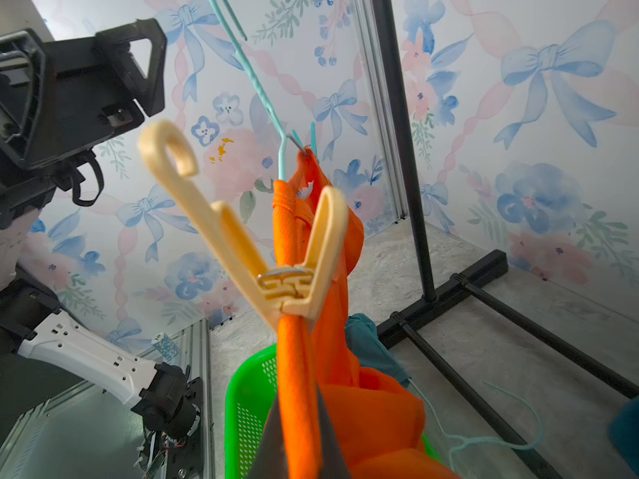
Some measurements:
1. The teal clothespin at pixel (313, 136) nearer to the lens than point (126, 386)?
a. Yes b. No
b
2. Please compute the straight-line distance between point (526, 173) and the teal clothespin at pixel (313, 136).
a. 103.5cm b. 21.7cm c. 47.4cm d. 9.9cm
c
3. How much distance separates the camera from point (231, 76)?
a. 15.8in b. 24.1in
b
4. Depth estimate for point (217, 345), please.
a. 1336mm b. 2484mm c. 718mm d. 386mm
c
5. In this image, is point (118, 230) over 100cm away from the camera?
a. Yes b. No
b
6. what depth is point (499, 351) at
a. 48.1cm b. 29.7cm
a
